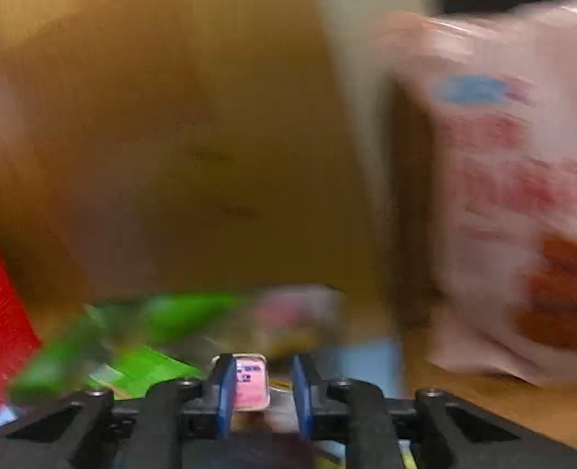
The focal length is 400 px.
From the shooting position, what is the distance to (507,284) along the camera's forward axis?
212 millimetres

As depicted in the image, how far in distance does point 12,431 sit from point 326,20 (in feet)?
0.914

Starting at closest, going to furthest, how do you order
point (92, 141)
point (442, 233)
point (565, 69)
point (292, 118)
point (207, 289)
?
point (565, 69)
point (442, 233)
point (292, 118)
point (92, 141)
point (207, 289)

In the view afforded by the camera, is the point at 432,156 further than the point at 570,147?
Yes

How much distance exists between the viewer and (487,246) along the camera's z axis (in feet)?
0.707

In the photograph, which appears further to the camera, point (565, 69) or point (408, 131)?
point (408, 131)

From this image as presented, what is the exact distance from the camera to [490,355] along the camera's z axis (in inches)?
9.30

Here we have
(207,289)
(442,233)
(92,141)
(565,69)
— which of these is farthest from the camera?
(207,289)

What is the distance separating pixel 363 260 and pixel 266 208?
0.284ft

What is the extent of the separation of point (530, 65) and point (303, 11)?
0.144 metres

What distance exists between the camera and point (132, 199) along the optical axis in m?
0.330

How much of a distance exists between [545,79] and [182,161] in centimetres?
25.6

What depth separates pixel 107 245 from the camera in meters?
0.359

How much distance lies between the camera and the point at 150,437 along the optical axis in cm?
6.7

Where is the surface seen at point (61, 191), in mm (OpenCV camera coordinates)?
(-212, -45, 344)

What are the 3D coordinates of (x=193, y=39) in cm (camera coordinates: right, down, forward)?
(-6.4, -13.9, 26.2)

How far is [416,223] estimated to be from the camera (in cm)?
28.7

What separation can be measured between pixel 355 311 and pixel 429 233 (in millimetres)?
95

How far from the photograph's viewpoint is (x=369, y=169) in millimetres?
294

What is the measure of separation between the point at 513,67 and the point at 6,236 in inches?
19.27

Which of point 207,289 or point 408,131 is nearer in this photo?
point 408,131

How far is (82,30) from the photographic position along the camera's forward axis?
276 mm

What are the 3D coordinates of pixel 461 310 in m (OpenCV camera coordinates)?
(0.113, 0.047, 0.246)
